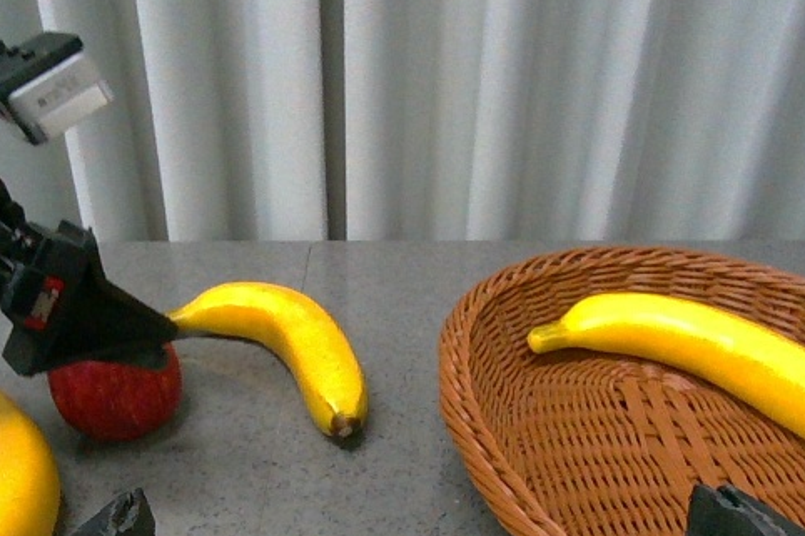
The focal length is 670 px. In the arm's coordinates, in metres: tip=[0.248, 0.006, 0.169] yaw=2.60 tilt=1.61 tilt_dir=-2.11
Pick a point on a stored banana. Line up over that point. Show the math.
Stored banana: at (715, 356)
Going straight down, the gripper lands: below the image
Error right in the image ≈ 0.196 m
Error up in the image ≈ 0.252 m
Image right, in the arm's axes = (cos(yaw), sin(yaw)) = (cos(2.60), sin(2.60)) = (-0.857, 0.516)
Image up, in the arm's axes = (-sin(yaw), cos(yaw)) = (-0.516, -0.857)
Move = error right × image right + error up × image up = 0.196 × (-0.857, 0.516) + 0.252 × (-0.516, -0.857) = (-0.298, -0.115) m
Goal = tip + move = (0.248, 0.006) + (-0.298, -0.115) = (-0.050, -0.109) m
Distance to move = √((-0.298)² + (-0.115)²) = 0.319 m
Already lined up (within 0.02 m)? 0.319 ≥ 0.02, so no
